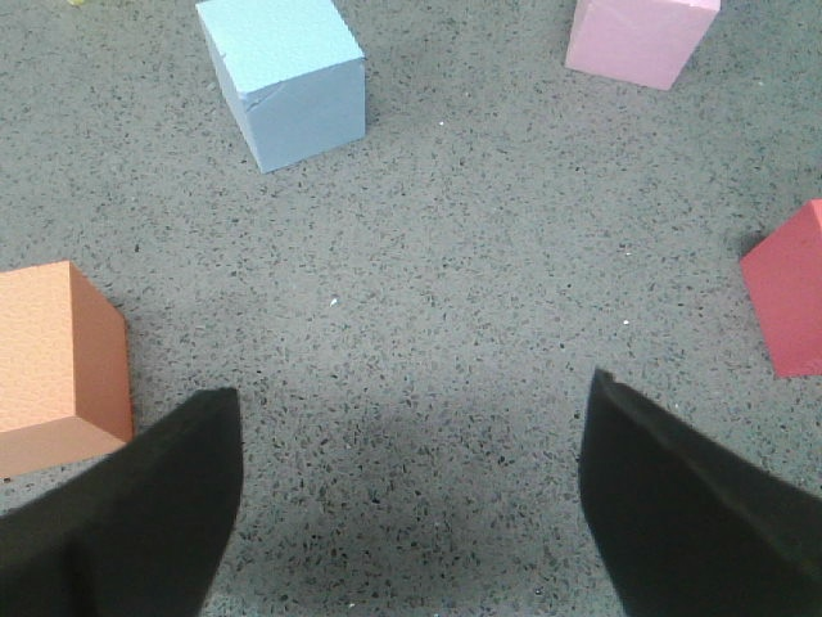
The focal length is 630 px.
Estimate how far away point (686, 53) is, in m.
0.345
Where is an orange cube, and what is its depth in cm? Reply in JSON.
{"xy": [64, 356], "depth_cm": 22.1}
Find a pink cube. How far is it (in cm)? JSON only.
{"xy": [637, 41], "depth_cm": 34.6}
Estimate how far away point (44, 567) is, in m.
0.061
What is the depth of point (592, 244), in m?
0.325
